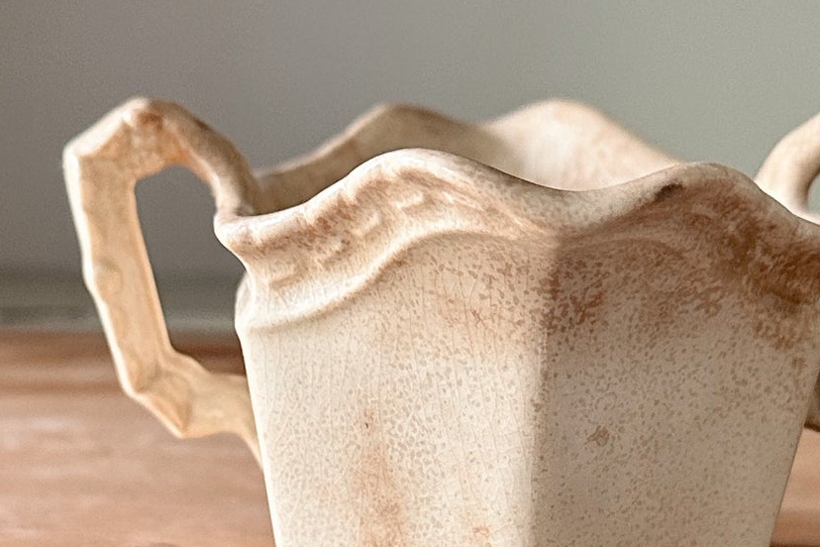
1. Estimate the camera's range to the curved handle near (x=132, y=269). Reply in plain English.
Its depth is about 53.4 centimeters.
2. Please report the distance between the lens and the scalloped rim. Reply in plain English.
Close to 44.8 centimeters.
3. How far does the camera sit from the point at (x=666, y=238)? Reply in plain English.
45.9 centimeters from the camera.
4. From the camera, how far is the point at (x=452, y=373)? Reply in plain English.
Roughly 47.2 centimeters from the viewpoint.
